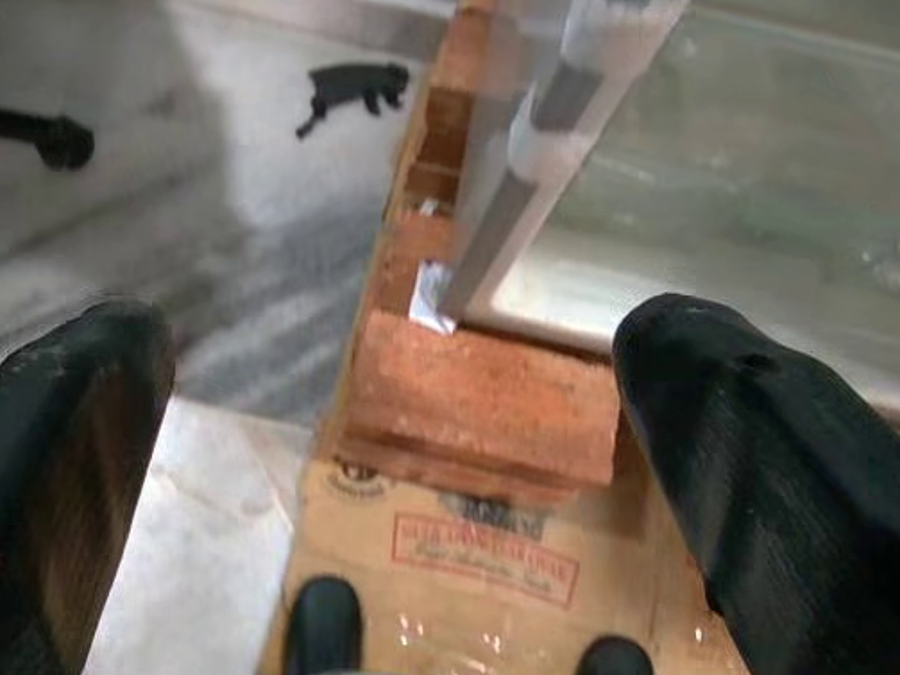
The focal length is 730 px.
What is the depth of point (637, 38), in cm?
24.9
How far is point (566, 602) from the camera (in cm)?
66.6
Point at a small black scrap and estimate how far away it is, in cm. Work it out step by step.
Location: (349, 81)
Edges: (311, 103), (408, 73)
Size in the image = √((408 − 311)² + (103 − 73)²) = 102 px
Physical size ≈ 12.4 cm
Depth = focal length × physical size / size in the image = 730 × 12.4 / 102 = 88.7 cm
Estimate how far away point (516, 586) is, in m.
0.669
